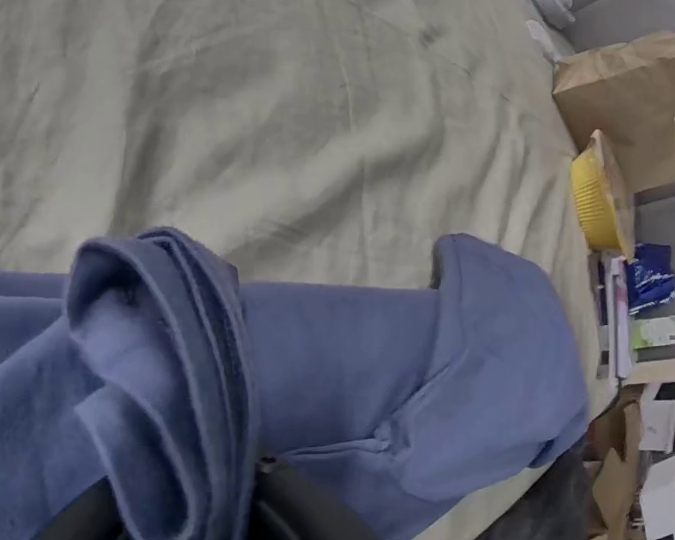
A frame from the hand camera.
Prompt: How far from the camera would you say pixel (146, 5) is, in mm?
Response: That's 148 millimetres.

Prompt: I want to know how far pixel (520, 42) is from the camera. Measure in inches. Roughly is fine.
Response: That's 22 inches.

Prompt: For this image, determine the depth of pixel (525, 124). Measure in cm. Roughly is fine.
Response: The depth is 45 centimetres.

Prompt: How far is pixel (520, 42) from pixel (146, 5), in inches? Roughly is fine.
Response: 23 inches

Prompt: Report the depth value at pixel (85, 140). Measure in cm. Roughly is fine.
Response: 12 centimetres from the camera.

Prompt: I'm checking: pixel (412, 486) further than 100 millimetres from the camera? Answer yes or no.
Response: yes

